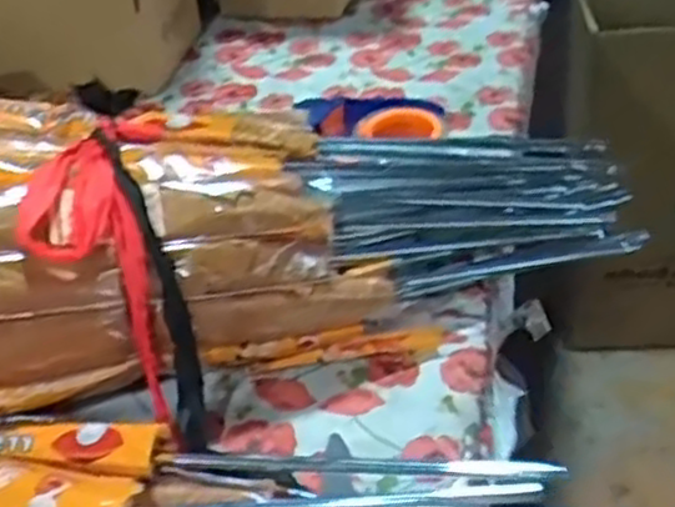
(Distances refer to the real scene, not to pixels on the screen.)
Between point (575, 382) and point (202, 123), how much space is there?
1112mm

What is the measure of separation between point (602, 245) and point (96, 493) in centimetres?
47.2

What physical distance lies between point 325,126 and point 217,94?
0.215 metres

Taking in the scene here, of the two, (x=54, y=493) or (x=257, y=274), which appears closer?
(x=54, y=493)

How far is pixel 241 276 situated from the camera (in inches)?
24.49

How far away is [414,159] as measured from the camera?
741mm

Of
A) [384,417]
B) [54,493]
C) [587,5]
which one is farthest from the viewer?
[587,5]

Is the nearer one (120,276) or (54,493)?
(54,493)

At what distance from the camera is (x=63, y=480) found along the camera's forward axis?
0.515 metres

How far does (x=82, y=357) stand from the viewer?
24.00 inches

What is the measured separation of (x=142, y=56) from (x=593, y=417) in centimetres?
97.5

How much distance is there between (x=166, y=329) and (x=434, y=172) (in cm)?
26.4

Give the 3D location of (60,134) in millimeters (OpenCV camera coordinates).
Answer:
(-207, -89, 674)

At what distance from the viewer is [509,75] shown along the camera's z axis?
1002 mm

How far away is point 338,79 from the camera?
105.3cm

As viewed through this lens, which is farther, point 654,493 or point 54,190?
point 654,493

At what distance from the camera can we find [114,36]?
103.9 cm

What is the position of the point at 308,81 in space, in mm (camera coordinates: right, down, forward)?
(-34, -202, 1058)

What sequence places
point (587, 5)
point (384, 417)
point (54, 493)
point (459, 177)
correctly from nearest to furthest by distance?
point (54, 493), point (384, 417), point (459, 177), point (587, 5)

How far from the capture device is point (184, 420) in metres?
0.618

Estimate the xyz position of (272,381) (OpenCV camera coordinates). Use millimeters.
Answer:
(-50, 98, 677)

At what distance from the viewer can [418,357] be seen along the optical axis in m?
0.691

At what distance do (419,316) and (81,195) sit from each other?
0.918ft
